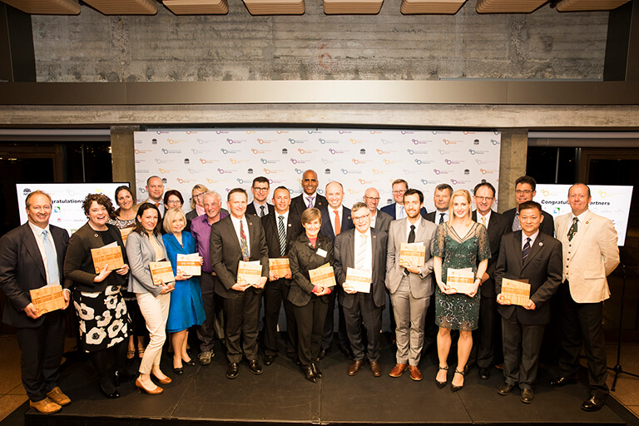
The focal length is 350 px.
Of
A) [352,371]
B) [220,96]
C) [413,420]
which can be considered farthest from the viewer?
[220,96]

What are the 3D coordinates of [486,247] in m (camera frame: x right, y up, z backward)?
(1.50, -0.31, -3.13)

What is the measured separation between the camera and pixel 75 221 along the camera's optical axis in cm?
456

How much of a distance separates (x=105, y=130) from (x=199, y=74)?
1.60 m

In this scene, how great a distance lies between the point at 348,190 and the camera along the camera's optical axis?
4852 mm

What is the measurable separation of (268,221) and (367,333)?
1542 millimetres

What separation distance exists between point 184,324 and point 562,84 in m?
5.27

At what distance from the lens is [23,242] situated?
291 cm

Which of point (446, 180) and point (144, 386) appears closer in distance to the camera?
point (144, 386)

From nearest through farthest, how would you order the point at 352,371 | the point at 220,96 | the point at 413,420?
the point at 413,420, the point at 352,371, the point at 220,96

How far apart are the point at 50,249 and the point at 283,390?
7.96ft

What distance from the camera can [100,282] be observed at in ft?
9.77

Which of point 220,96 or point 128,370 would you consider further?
point 220,96

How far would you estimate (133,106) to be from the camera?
4660 mm

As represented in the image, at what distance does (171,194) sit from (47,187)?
1.88 metres

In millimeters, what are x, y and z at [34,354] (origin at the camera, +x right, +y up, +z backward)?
(-2439, -1214, -2980)

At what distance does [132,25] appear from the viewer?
4973mm

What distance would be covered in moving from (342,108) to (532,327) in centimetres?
324

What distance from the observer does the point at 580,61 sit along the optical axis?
4.88 m

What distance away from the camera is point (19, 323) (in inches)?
115

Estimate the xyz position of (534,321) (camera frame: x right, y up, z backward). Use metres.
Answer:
(1.92, -0.97, -3.10)

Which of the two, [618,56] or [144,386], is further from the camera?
[618,56]

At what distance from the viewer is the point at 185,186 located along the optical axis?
16.2 ft
